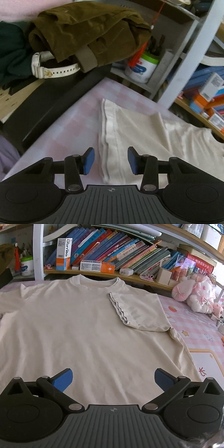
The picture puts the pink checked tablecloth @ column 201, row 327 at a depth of 40.8 centimeters.
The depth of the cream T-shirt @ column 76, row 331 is 28.0 centimeters.
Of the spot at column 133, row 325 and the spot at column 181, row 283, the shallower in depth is the spot at column 133, row 325.
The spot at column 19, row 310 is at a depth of 30.2 centimeters.
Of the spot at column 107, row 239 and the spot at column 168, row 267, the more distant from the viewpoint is the spot at column 168, row 267.
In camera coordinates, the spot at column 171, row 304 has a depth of 48.2 centimeters.
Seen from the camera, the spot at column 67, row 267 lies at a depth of 47.6 centimeters.
